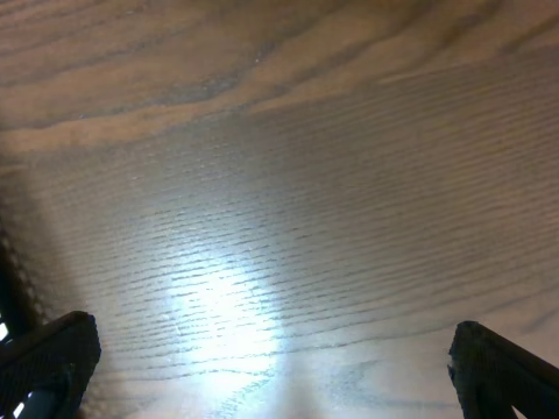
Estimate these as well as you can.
Question: Guess how far pixel [205, 240] is from the lens. [m] Return JSON.
Answer: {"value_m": 0.239}

Question: Camera-to-pixel [64, 354] range (m)? Return JSON.
Answer: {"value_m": 0.082}

Question: How much distance separates the camera from pixel [52, 375] (m)? Return JSON.
Answer: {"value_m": 0.078}

Question: Relative to the camera, is pixel [118, 306] nearer than pixel [207, 73]? Return JSON.
Answer: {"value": false}

Question: How much distance separates the camera from pixel [172, 356] (m)? Return JSON.
Answer: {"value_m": 0.264}

Question: Could you estimate how far pixel [474, 309] is from the camera (m)? Return JSON.
Answer: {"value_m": 0.251}

